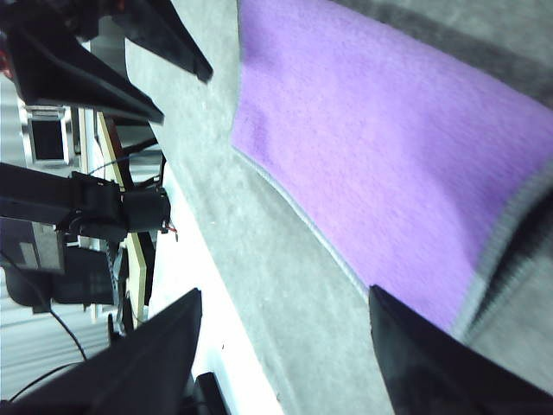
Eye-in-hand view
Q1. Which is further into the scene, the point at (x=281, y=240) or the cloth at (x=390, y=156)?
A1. point at (x=281, y=240)

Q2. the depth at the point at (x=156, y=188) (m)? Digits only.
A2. 0.616

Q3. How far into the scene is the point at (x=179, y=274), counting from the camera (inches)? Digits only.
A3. 22.9

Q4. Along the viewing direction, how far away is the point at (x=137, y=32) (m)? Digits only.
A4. 0.255

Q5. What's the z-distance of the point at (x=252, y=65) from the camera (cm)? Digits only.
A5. 27.2

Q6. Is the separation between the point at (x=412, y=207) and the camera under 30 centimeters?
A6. yes

